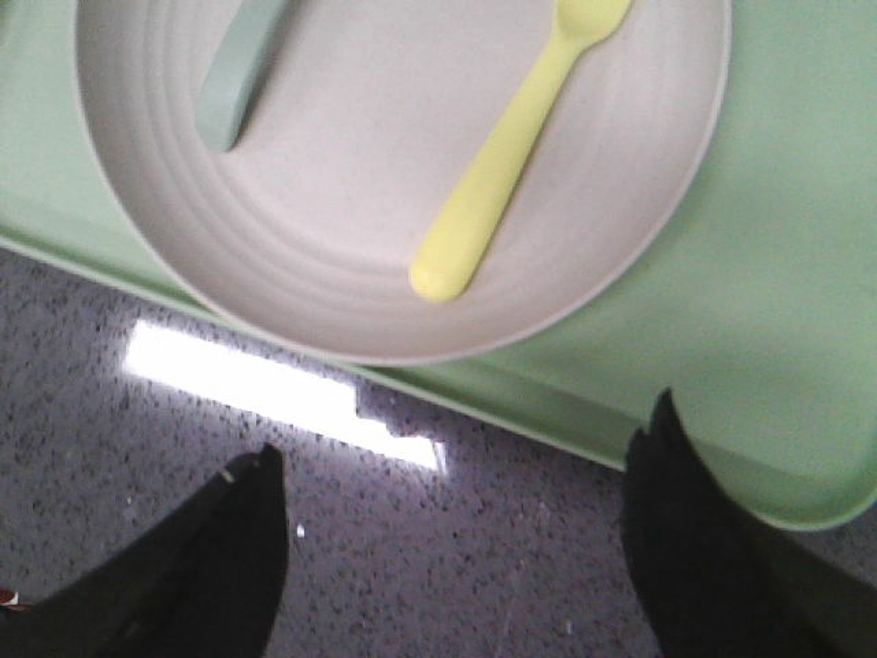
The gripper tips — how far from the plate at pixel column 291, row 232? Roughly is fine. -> 17 cm
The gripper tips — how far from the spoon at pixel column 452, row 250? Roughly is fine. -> 15 cm
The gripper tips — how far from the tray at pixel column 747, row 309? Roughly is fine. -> 18 cm
